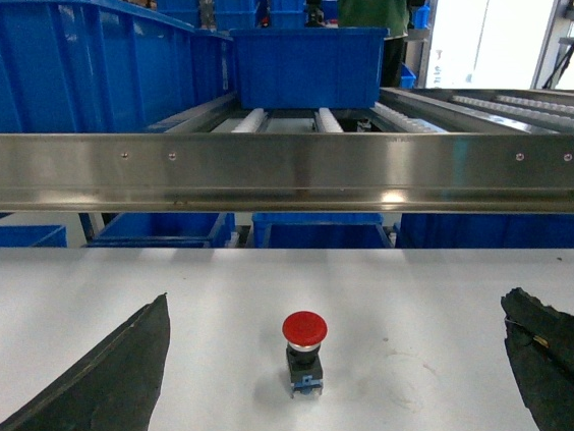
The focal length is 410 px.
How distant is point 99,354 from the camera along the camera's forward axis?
7.7 cm

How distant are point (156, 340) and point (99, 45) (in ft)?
1.566

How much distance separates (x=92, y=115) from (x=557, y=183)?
55.8 centimetres

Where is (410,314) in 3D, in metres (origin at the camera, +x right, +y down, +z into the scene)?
(0.140, 0.112, 0.457)

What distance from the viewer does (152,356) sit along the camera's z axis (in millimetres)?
91

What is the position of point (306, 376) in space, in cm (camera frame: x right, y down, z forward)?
(1.7, 13.9, 34.9)

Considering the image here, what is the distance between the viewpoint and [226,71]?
1007mm

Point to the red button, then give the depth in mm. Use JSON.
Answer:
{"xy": [305, 353], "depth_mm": 340}

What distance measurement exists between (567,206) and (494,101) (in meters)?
0.937

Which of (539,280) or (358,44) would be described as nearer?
(539,280)

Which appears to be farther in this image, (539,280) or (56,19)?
(539,280)

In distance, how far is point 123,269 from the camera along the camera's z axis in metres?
0.535

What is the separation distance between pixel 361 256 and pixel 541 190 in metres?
0.234

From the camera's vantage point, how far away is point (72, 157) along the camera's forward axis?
477 mm

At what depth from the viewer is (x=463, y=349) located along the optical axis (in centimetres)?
40.9

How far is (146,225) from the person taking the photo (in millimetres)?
1447

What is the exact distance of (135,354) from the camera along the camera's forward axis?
8.5cm

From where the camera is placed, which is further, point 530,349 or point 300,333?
point 300,333
